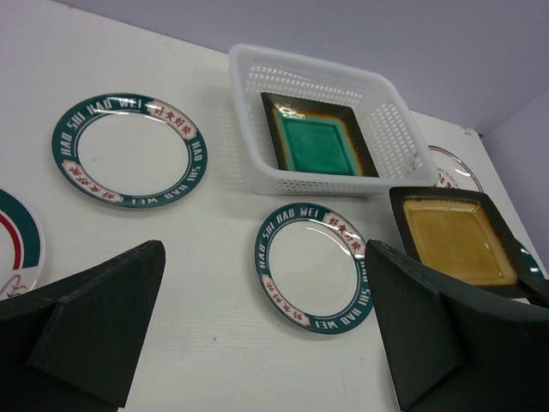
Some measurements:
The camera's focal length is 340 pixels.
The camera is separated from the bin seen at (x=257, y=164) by four hundred twenty-eight millimetres.
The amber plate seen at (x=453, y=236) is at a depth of five hundred twenty-three millimetres.
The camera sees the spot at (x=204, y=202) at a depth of four hundred seventy-six millimetres.
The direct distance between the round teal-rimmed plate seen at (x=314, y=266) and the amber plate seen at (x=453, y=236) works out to two hundred twenty-eight millimetres.
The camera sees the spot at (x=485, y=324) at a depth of sixty-six millimetres.
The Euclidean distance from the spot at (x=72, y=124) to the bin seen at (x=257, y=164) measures two hundred fifty-four millimetres.
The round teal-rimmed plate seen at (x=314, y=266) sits four hundred ninety-four millimetres from the camera.
